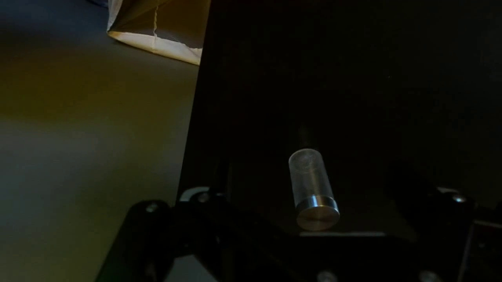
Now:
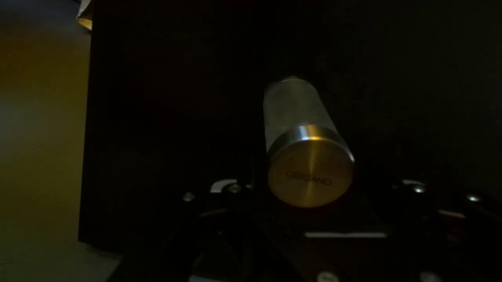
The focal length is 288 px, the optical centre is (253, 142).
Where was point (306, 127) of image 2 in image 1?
[316, 197]
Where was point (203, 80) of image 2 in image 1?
[252, 152]
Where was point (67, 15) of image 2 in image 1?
[95, 26]
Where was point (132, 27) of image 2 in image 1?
[212, 131]
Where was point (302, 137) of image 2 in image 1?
[314, 204]
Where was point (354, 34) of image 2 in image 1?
[340, 126]
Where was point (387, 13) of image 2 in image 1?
[359, 115]
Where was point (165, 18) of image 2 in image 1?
[231, 125]
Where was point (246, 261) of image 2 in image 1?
on the gripper
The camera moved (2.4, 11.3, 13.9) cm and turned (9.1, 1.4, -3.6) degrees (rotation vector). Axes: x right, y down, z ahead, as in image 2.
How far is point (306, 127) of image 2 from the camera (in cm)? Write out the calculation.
Same point in image 1: (316, 197)
Lens distortion: small
With the camera's turn undone = (316, 197) rotated by (-9.1, -1.4, 3.6) degrees = (306, 250)
Shift in y = 250 − 127 = 123 px
Pixels from centre = 250 − 142 = 108 px
Depth = (focal length × move down − pixels from centre × move ahead) / shift = (288 × 11.3 − 108 × 13.9) / 123 = (3254.4 − 1501.2) / 123 = 1753.2 / 123 = 14.3 cm
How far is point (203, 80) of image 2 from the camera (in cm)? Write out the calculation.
Same point in image 1: (252, 152)
Lens distortion: small
With the camera's turn undone = (252, 152) rotated by (-9.1, -1.4, 3.6) degrees = (243, 198)
Shift in y = 198 − 80 = 118 px
Pixels from centre = 198 − 142 = 56 px
Depth = (focal length × move down − pixels from centre × move ahead) / shift = (288 × 11.3 − 56 × 13.9) / 118 = (3254.4 − 778.4) / 118 = 2476 / 118 = 21.0 cm
